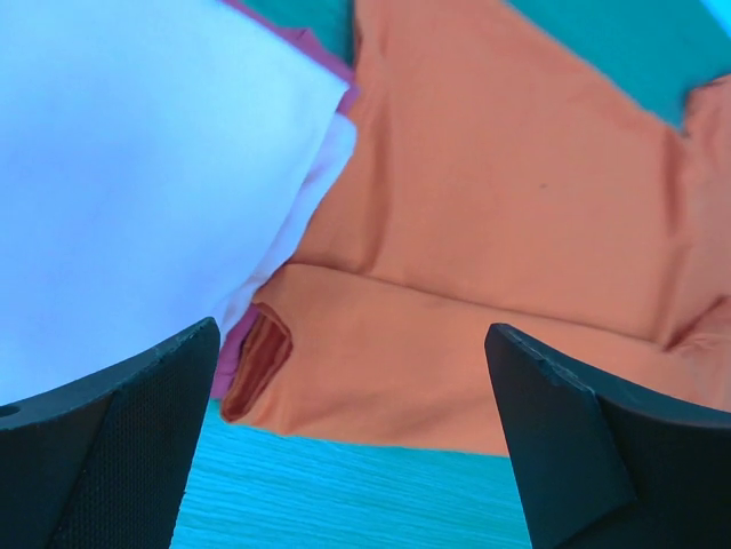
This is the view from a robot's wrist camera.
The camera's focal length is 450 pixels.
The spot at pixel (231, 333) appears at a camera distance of 24 centimeters.
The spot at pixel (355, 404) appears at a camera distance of 28 centimeters.
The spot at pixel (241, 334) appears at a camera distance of 24 centimeters.
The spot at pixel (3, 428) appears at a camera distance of 6 centimeters.
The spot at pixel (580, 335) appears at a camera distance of 36 centimeters.
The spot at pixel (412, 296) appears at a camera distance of 30 centimeters.
